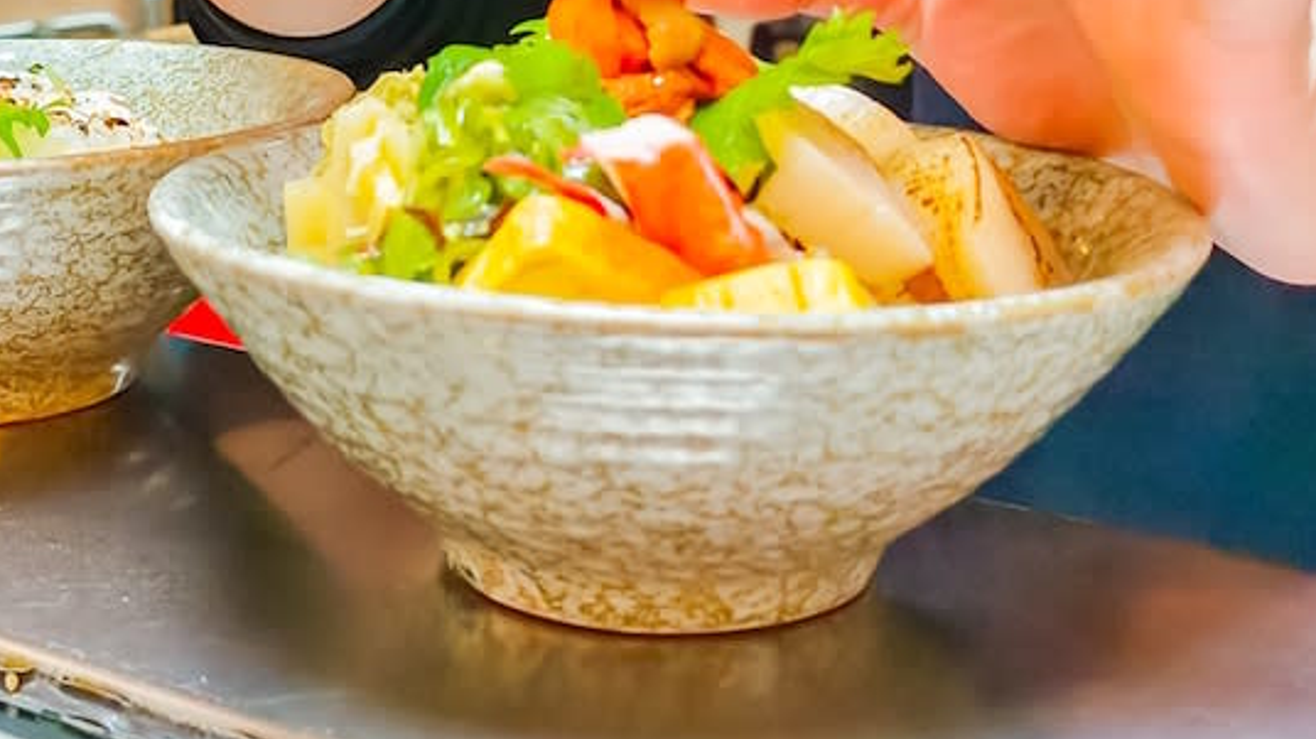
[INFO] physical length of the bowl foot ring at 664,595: 7.7 centimetres
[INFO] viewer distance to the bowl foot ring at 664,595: 53.0 centimetres
